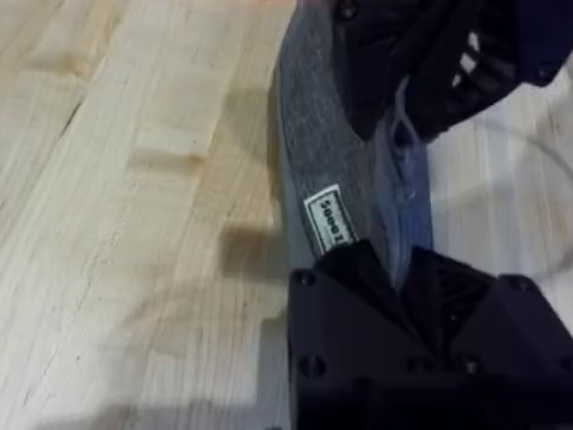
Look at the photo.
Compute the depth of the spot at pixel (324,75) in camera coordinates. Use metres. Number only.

0.230

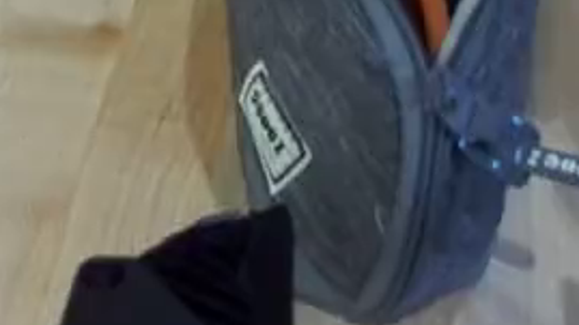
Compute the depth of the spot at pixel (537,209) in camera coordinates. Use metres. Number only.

0.278

